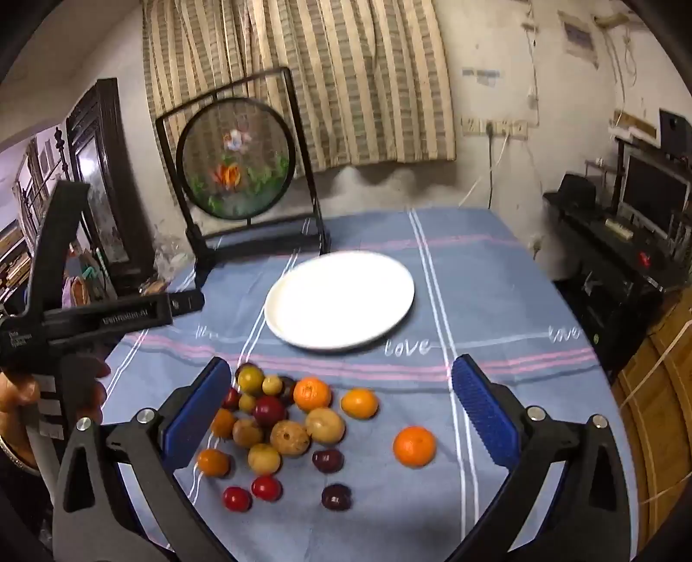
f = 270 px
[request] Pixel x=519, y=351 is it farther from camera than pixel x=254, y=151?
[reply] No.
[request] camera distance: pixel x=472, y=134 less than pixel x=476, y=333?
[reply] No.
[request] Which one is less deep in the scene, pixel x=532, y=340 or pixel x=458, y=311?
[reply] Pixel x=532, y=340 is in front.
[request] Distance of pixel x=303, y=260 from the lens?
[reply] 63.9 cm, roughly.
